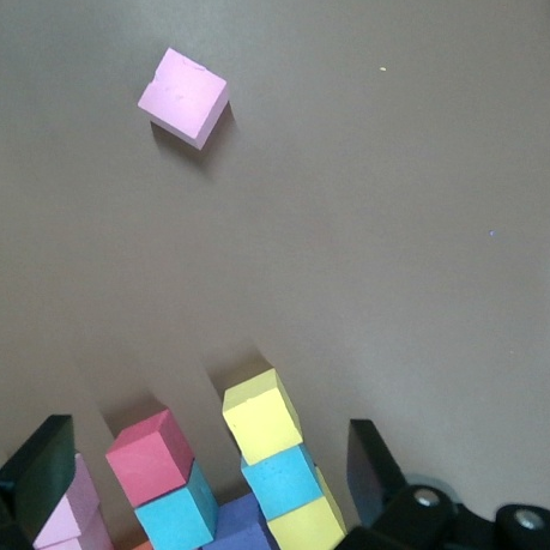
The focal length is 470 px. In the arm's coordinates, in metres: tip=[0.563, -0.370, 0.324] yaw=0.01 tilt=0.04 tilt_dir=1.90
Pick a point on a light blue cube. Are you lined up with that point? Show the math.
Light blue cube: at (283, 483)
Where the gripper would land: (235, 310)
Gap right in the image ≈ 0.043 m
Gap up in the image ≈ -0.160 m
Image right, in the arm's axes = (cos(yaw), sin(yaw)) = (cos(0.01), sin(0.01)) = (1.000, 0.010)
Image up, in the arm's axes = (-sin(yaw), cos(yaw)) = (-0.010, 1.000)
Move = gap right × image right + gap up × image up = 0.043 × (1.000, 0.010) + (-0.160) × (-0.010, 1.000) = (0.045, -0.160) m
Goal = tip + move = (0.563, -0.370) + (0.045, -0.160) = (0.608, -0.530) m
Distance to move = √(0.045² + (-0.160)²) = 0.166 m
Lined up (within 0.02 m)? 0.166 ≥ 0.02, so no
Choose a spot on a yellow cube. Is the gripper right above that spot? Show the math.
Yellow cube: at (259, 412)
Where the gripper would land: (235, 310)
Gap right in the image ≈ 0.021 m
Gap up in the image ≈ -0.088 m
Image right, in the arm's axes = (cos(yaw), sin(yaw)) = (cos(0.01), sin(0.01)) = (1.000, 0.010)
Image up, in the arm's axes = (-sin(yaw), cos(yaw)) = (-0.010, 1.000)
Move = gap right × image right + gap up × image up = 0.021 × (1.000, 0.010) + (-0.088) × (-0.010, 1.000) = (0.022, -0.088) m
Goal = tip + move = (0.563, -0.370) + (0.022, -0.088) = (0.585, -0.458) m
Distance to move = √(0.022² + (-0.088)²) = 0.091 m
Lined up (within 0.02 m)? 0.091 ≥ 0.02, so no
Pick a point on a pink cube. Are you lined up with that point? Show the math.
Pink cube: at (76, 508)
Where the gripper would land: (235, 310)
Gap right in the image ≈ -0.163 m
Gap up in the image ≈ -0.190 m
Image right, in the arm's axes = (cos(yaw), sin(yaw)) = (cos(0.01), sin(0.01)) = (1.000, 0.010)
Image up, in the arm's axes = (-sin(yaw), cos(yaw)) = (-0.010, 1.000)
Move = gap right × image right + gap up × image up = -0.163 × (1.000, 0.010) + (-0.190) × (-0.010, 1.000) = (-0.161, -0.192) m
Goal = tip + move = (0.563, -0.370) + (-0.161, -0.192) = (0.402, -0.562) m
Distance to move = √((-0.161)² + (-0.192)²) = 0.251 m
Lined up (within 0.02 m)? 0.251 ≥ 0.02, so no
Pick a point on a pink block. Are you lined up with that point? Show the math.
Pink block: at (185, 100)
Where the gripper would land: (235, 310)
Gap right in the image ≈ -0.041 m
Gap up in the image ≈ 0.202 m
Image right, in the arm's axes = (cos(yaw), sin(yaw)) = (cos(0.01), sin(0.01)) = (1.000, 0.010)
Image up, in the arm's axes = (-sin(yaw), cos(yaw)) = (-0.010, 1.000)
Move = gap right × image right + gap up × image up = -0.041 × (1.000, 0.010) + 0.202 × (-0.010, 1.000) = (-0.043, 0.202) m
Goal = tip + move = (0.563, -0.370) + (-0.043, 0.202) = (0.520, -0.168) m
Distance to move = √((-0.043)² + 0.202²) = 0.207 m
Lined up (within 0.02 m)? 0.207 ≥ 0.02, so no
